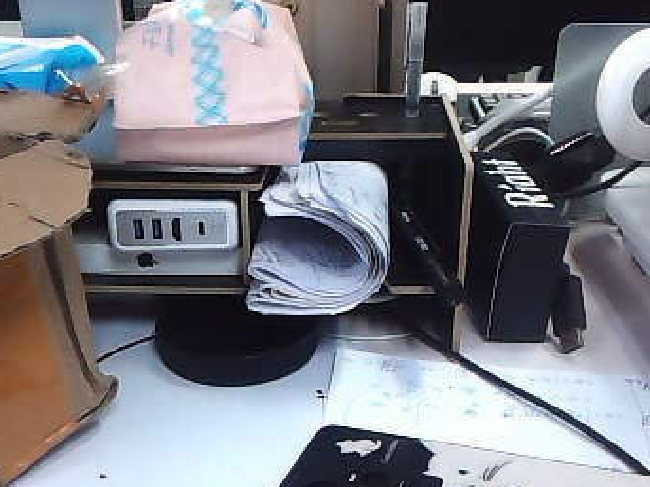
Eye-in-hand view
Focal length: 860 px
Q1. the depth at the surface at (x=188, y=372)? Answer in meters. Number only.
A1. 0.491

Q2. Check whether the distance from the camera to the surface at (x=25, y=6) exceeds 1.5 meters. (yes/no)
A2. no

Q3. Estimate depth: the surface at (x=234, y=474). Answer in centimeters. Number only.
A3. 41.0

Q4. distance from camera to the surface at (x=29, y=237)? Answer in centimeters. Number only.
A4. 32.9

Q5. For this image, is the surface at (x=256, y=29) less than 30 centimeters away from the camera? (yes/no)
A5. no

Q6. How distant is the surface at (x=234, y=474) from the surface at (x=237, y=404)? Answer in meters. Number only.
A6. 0.064

